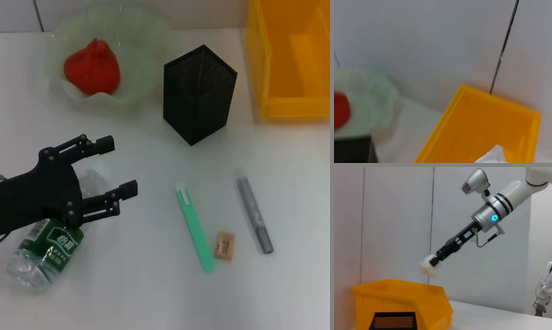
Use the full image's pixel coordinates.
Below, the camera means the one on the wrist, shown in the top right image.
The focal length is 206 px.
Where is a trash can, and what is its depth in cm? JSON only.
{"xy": [477, 129], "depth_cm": 42.4}
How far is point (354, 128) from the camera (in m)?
0.429
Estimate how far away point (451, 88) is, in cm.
41.6
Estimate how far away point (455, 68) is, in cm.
37.9
